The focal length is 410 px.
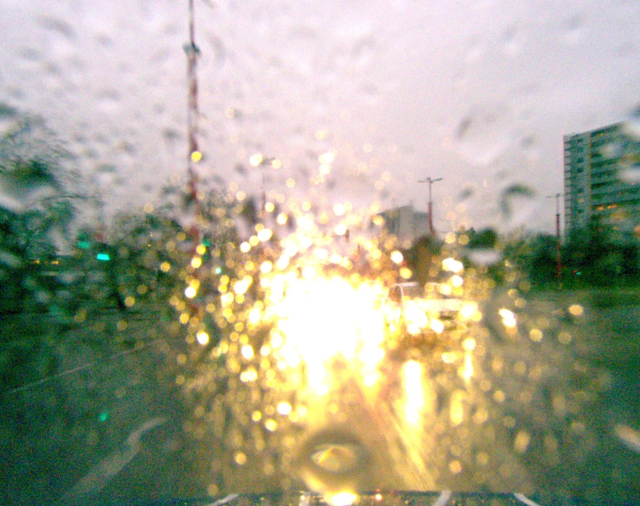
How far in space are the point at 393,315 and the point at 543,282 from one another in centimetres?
7300

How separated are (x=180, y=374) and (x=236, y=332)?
625 centimetres

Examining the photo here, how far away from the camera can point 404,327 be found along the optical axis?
11561 mm

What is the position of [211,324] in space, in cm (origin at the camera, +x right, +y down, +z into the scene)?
(-452, 298, 1690)

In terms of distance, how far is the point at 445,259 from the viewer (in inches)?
2727

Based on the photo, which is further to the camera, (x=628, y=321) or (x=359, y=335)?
(x=628, y=321)

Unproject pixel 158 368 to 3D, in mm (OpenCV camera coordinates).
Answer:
(-3233, 2313, 8028)

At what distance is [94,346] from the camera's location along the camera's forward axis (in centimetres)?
1129

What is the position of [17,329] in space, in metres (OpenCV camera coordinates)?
(-10.72, 2.71, 14.14)

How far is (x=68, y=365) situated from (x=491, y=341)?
396 inches

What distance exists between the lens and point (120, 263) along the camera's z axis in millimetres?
42726

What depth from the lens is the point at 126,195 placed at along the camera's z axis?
12488 mm

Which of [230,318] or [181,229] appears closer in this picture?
[230,318]

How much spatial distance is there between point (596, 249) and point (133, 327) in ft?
259

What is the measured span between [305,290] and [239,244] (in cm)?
1718

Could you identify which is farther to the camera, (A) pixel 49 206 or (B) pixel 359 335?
(A) pixel 49 206

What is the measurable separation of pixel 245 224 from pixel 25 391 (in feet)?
134

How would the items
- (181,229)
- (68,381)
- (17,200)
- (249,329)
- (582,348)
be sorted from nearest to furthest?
(68,381), (582,348), (249,329), (17,200), (181,229)

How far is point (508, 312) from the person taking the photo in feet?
62.8

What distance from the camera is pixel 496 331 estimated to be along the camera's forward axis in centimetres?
1293

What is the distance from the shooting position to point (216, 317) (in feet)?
65.5

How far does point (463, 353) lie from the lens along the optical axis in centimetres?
922

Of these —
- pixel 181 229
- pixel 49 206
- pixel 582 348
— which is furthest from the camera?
pixel 181 229
